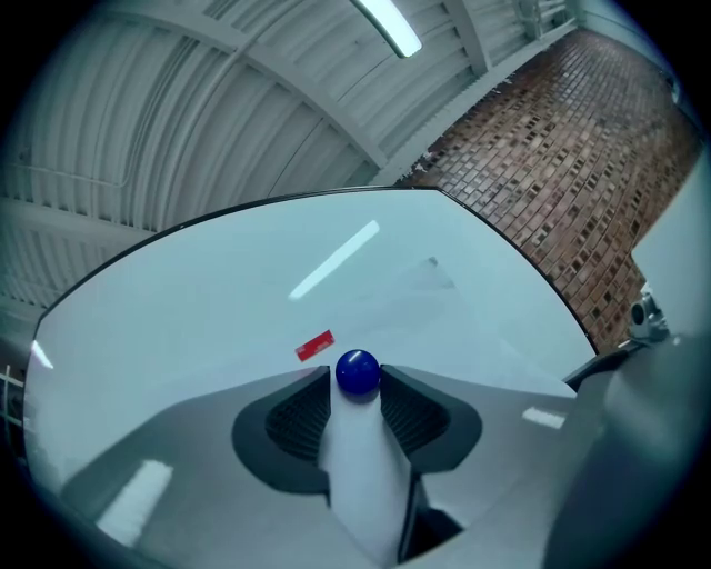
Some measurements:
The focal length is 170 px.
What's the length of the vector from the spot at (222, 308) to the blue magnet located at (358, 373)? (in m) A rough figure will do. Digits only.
0.14
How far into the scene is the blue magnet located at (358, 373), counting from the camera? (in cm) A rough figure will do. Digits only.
10
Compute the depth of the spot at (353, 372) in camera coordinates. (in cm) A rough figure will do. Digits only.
10
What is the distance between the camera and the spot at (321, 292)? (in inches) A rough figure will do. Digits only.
6
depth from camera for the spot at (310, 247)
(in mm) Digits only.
198
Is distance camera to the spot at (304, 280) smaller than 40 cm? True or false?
True.
